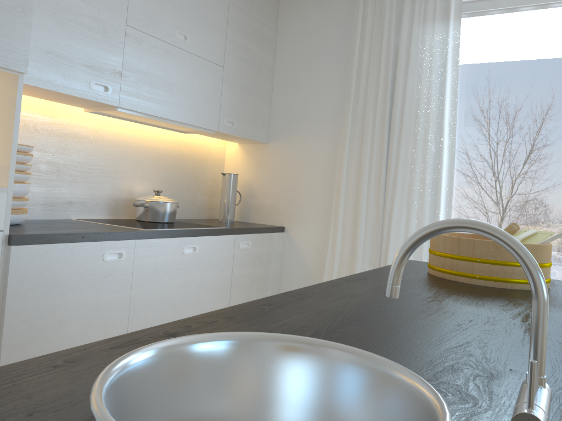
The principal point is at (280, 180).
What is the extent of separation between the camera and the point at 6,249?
70.7 inches

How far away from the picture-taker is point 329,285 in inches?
49.4

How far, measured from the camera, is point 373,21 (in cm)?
322

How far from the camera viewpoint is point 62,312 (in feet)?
6.51

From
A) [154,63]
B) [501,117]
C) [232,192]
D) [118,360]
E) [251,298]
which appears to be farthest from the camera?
[232,192]

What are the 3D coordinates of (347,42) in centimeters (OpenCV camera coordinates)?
(46, -95, 335)

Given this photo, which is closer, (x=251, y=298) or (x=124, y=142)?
(x=124, y=142)

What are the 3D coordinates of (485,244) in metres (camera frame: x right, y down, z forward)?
(0.62, 0.20, 1.47)

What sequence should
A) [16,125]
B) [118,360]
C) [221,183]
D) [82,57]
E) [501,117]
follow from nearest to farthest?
[118,360] < [16,125] < [82,57] < [501,117] < [221,183]

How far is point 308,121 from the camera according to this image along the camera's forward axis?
3466 mm

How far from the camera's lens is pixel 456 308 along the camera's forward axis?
43.0 inches

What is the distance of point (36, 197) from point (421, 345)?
2265mm

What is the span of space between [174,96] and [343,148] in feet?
3.79

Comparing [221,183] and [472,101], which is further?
[221,183]

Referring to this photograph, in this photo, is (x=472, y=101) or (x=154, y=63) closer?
(x=154, y=63)

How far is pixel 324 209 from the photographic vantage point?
3.35m

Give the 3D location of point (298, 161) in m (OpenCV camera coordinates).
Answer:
(0.13, -0.13, 3.48)

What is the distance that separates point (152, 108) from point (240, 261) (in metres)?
1.09

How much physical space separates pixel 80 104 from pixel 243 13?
1357 mm

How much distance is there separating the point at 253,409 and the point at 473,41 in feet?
9.39

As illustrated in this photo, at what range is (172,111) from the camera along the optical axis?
9.01ft

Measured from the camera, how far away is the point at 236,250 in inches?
118

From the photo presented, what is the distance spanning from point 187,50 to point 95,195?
3.26ft
